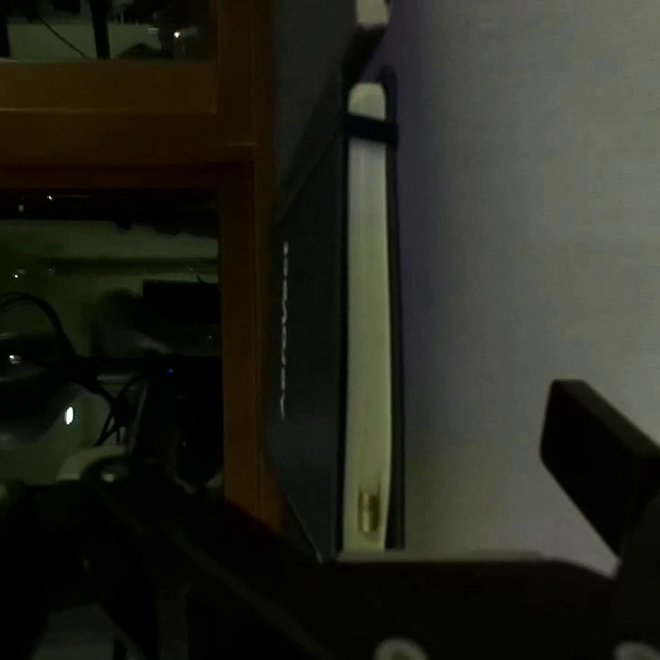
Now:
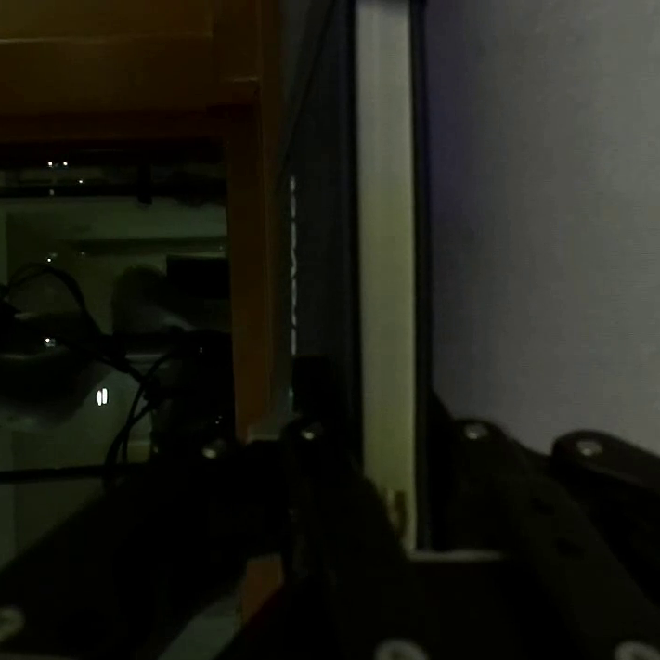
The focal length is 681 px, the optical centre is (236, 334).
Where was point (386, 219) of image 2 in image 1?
[370, 304]
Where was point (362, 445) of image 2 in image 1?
[350, 467]
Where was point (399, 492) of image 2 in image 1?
[373, 496]
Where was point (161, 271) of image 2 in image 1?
[138, 295]
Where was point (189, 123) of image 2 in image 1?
[188, 177]
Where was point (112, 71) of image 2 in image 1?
[125, 135]
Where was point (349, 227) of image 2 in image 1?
[343, 308]
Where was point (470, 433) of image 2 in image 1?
on the gripper
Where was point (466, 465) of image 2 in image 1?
on the gripper
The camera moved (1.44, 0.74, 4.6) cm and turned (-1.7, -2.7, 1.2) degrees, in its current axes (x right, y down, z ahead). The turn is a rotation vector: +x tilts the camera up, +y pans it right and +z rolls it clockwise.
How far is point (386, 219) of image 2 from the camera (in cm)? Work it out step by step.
Match in image 1: (370, 304)
Lens distortion: small
With the camera's turn undone = (370, 304) rotated by (1.7, 2.7, -1.2) degrees = (403, 280)
Shift in y = 280 - 219 = 61 px
Pixels from centre = 280 - 334 = -54 px
Depth = (focal length · move down - pixels from centre · move ahead) / shift = (681 · 0.74 - (-54) · 4.6) / 61 = (503.94 - (-248.4)) / 61 = 752.34 / 61 = 12.3 cm
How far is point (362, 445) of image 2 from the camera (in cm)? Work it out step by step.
Match in image 1: (350, 467)
Lens distortion: small
With the camera's turn undone = (350, 467) rotated by (1.7, 2.7, -1.2) degrees = (385, 444)
Shift in x = 385 - 362 = 23 px
Pixels from centre = 385 - 236 = 149 px
Depth = (focal length · move right - pixels from centre · move ahead) / shift = (681 · 1.44 - 149 · 4.6) / 23 = (980.64 - 685.4) / 23 = 295.24 / 23 = 12.8 cm
